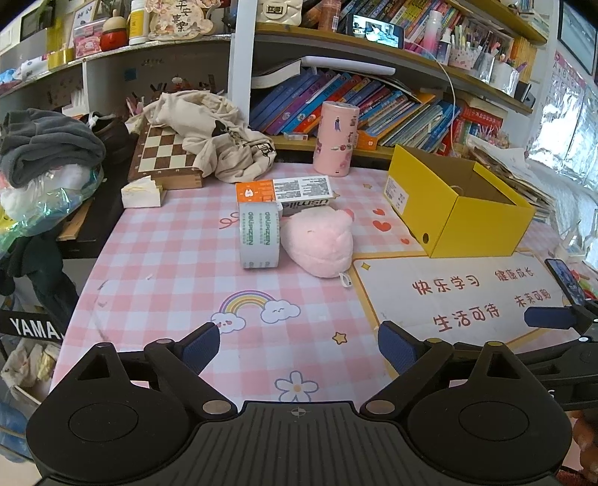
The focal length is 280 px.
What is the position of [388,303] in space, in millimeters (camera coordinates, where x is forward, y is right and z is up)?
(345, 113, -57)

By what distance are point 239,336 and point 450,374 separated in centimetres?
23.7

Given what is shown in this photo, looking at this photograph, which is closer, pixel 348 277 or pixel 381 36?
pixel 348 277

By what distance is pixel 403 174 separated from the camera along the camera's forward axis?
1.628 feet

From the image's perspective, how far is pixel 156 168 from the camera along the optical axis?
0.462 m

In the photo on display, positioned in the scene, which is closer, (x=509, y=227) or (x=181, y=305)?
(x=181, y=305)

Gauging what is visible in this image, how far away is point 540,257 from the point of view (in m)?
0.498

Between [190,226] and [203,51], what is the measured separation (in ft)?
2.123

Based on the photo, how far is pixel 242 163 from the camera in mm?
542

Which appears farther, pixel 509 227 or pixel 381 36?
pixel 381 36

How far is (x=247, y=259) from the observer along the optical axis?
321mm

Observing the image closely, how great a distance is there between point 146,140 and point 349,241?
465 millimetres

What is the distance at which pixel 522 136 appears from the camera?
27.24 inches

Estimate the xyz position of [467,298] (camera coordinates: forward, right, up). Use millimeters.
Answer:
(364, 252, -61)

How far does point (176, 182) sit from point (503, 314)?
619mm

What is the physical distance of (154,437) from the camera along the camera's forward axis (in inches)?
1.78

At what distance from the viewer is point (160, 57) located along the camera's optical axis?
630 millimetres
